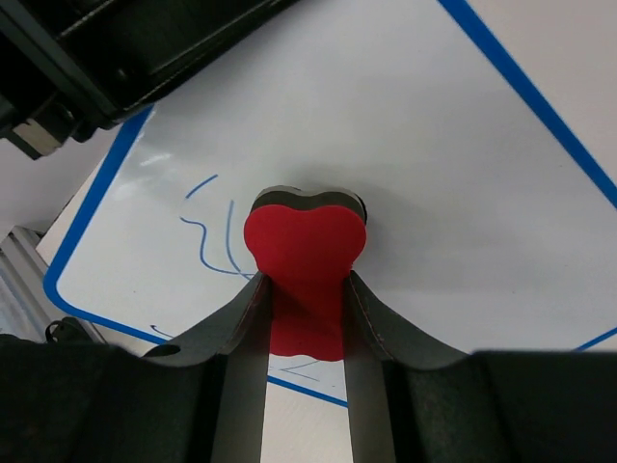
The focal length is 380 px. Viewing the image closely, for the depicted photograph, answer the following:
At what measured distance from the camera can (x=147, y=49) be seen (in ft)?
0.33

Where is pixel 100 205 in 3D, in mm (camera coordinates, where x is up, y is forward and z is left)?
(13, 152, 85)

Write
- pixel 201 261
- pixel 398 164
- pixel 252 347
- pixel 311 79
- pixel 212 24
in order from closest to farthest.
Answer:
1. pixel 252 347
2. pixel 212 24
3. pixel 311 79
4. pixel 398 164
5. pixel 201 261

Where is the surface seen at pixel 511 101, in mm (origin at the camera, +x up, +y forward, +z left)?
(50, 139, -75)

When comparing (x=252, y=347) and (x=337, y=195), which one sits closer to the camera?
(x=252, y=347)

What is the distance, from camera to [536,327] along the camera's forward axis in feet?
0.67

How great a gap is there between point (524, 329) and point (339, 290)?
13.2 centimetres

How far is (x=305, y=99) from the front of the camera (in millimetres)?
133

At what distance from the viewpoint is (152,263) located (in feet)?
0.57

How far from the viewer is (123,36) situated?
9.8 cm

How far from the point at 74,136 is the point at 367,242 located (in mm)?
116

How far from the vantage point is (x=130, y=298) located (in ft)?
0.60

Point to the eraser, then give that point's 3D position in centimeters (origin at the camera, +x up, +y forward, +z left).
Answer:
(305, 260), at (-0.8, 12.9, 0.2)

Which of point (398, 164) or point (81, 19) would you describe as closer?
point (81, 19)

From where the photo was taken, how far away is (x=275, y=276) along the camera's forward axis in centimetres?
13.2

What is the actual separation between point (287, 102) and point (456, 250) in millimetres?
101

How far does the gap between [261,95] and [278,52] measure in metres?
0.01

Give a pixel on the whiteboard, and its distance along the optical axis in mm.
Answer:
(415,183), 154 mm

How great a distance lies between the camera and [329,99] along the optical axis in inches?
5.26
